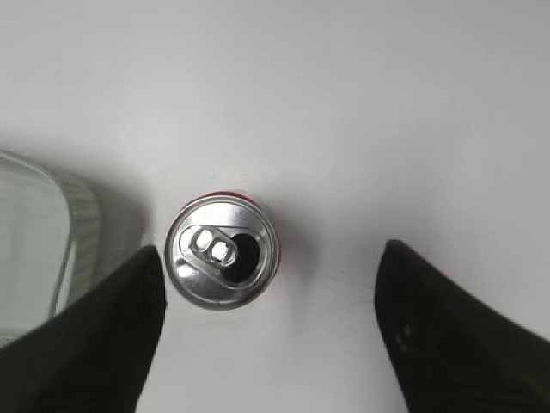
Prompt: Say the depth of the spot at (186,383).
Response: 33.3 centimeters

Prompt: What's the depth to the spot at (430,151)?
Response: 33.7 centimeters

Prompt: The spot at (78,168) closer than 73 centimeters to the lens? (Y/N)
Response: Y

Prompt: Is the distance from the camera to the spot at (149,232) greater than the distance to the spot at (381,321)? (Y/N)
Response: Y

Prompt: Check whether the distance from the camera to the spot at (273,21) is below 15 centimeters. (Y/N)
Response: N

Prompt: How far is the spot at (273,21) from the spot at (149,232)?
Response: 19.0 centimeters

